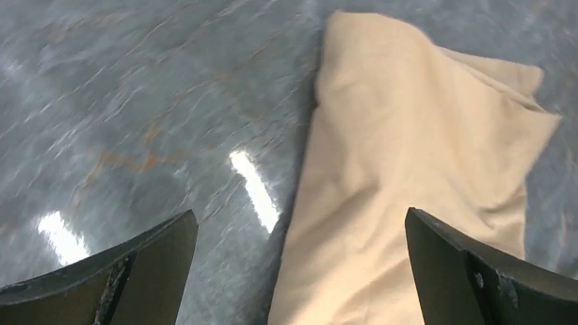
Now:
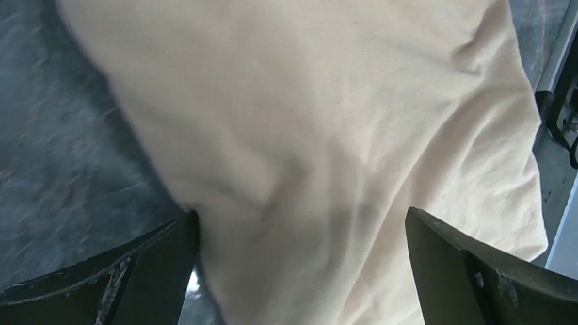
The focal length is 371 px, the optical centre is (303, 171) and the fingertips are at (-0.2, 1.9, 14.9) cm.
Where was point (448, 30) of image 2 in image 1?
[482, 192]
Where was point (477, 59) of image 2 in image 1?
[495, 221]
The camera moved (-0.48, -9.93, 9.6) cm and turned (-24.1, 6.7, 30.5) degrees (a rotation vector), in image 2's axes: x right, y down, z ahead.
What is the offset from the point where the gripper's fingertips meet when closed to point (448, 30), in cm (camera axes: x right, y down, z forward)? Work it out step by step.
In image 1: (482, 192)
Lens distortion: small
Corrected for the turn = (482, 192) rotated by (24.1, -6.7, -30.5) degrees = (392, -53)
Parallax in y = -53 - 30 = -83 px
Pixels from centre = -53 - 171 = -224 px
Depth = (focal length * move down - pixels from centre * move ahead) / parallax = (371 * (-9.93) - (-224) * 9.6) / (-83) = (-3684.03 - (-2150.4)) / (-83) = -1533.63 / (-83) = 18.5 cm
Right of the camera ≈ 7.3 cm
Down from the camera ≈ -7.1 cm
Offset = (right, down, depth) - fingertips = (7.3, -7.1, 18.5) - (-0.2, 1.9, 14.9) = (7.5, -9.0, 3.6) cm
Would closing now pinch that exact spot? no
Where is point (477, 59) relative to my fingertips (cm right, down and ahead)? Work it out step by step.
In image 1: (495, 221)
Lens distortion: small
Corrected for the turn = (495, 221) rotated by (24.1, -6.7, -30.5) degrees = (415, -29)
Parallax in y = -29 - 59 = -88 px
Pixels from centre = -29 - 171 = -200 px
Depth = (focal length * move down - pixels from centre * move ahead) / parallax = (371 * (-9.93) - (-200) * 9.6) / (-88) = (-3684.03 - (-1920)) / (-88) = -1764.03 / (-88) = 20.0 cm
Right of the camera = (x - centre x) * depth / focal length = (477 - 303) * 20.0 / 371 = 9.4 cm
Down from the camera = (y - centre y) * depth / focal length = (59 - 171) * 20.0 / 371 = -6.0 cm
Offset = (right, down, depth) - fingertips = (9.4, -6.0, 20.0) - (-0.2, 1.9, 14.9) = (9.6, -7.9, 5.1) cm
Would closing now pinch that exact spot? no
